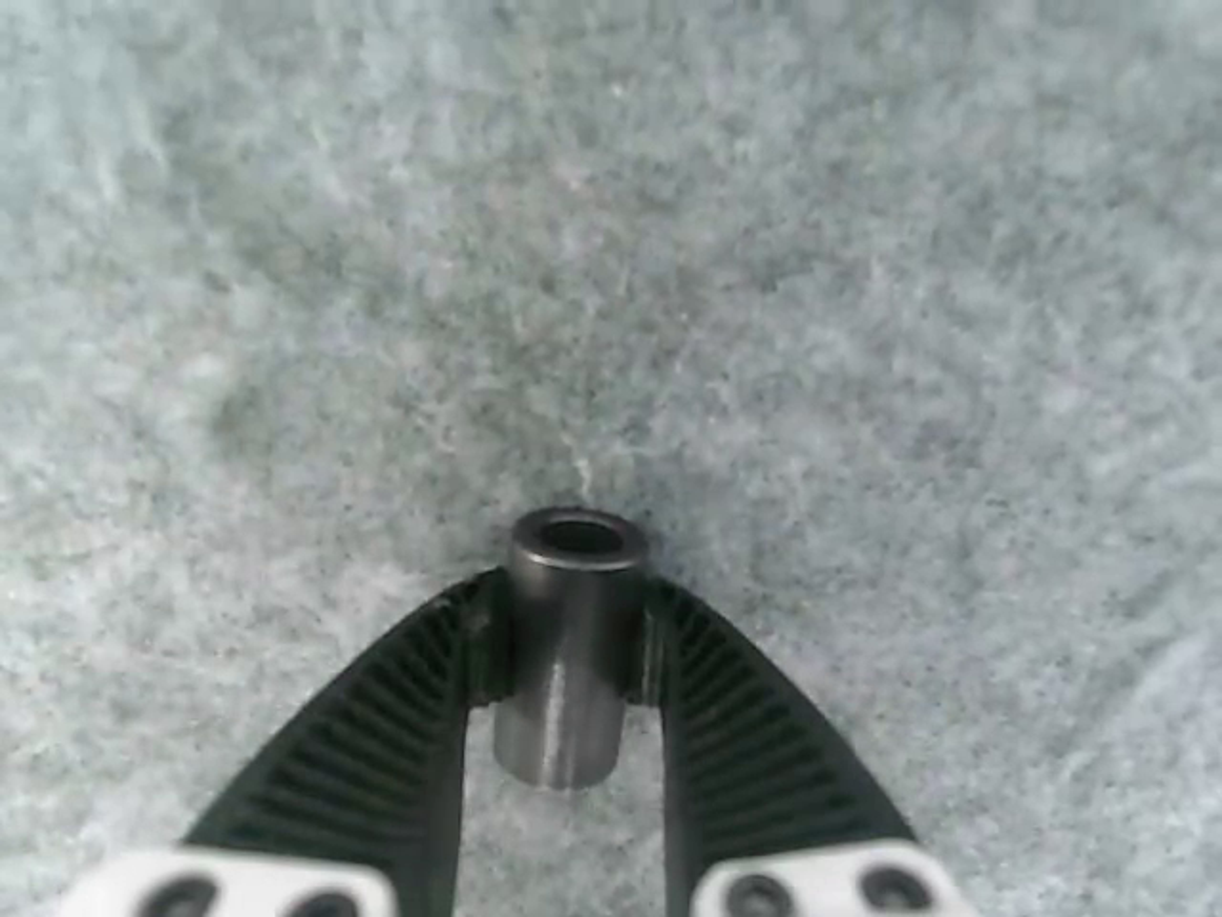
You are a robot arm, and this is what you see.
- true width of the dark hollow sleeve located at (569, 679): 18 mm.
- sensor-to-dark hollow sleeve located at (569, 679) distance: 112 mm.
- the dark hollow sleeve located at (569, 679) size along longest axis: 39 mm.
